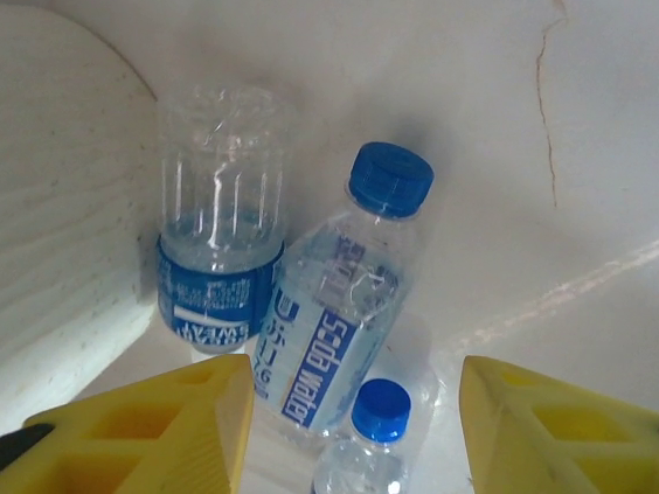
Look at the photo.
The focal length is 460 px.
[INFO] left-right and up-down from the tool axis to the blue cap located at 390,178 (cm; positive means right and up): 1.3, 0.6
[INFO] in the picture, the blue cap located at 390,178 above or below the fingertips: above
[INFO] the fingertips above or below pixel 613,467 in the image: above
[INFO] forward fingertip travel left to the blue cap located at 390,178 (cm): 9.4
